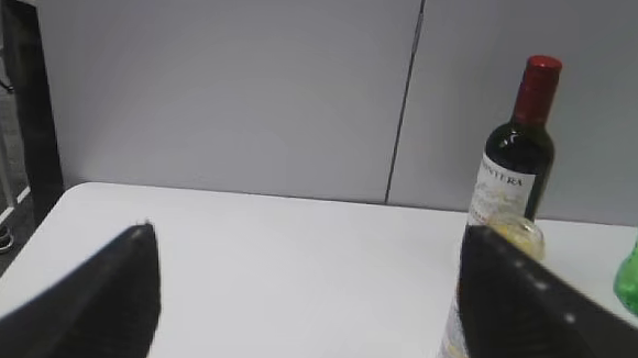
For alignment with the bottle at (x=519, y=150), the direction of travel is right.
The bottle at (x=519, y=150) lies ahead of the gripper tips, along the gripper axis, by 209 millimeters.
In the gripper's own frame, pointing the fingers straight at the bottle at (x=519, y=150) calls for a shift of 134 millimeters right and 62 millimeters down.
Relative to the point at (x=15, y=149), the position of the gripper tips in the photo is lower.
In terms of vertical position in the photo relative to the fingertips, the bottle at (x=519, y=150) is further up.
